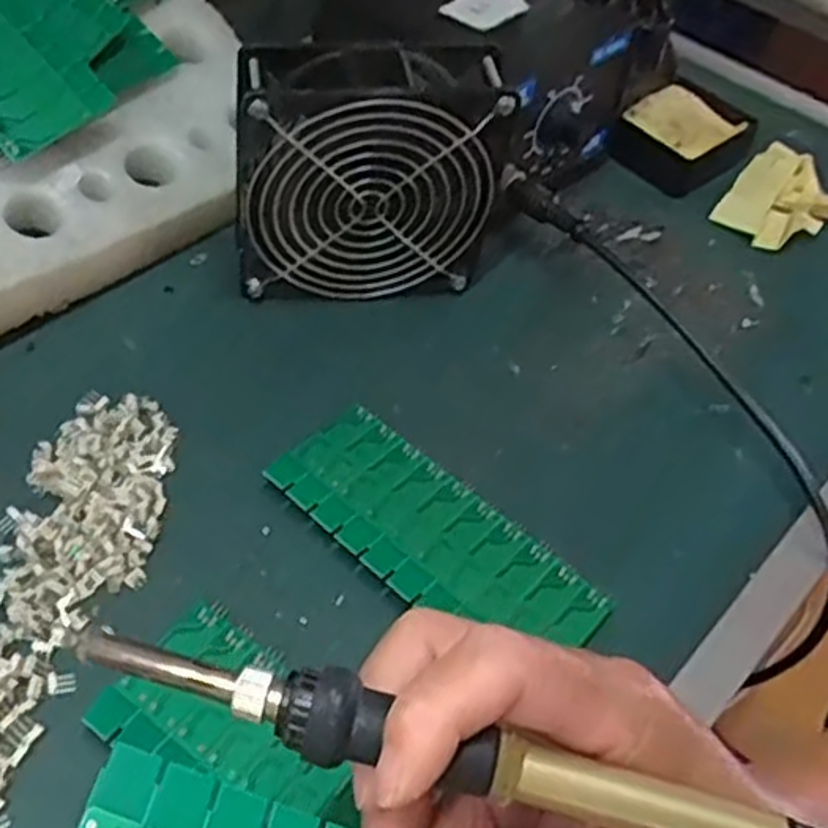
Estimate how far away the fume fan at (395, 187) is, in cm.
43.6
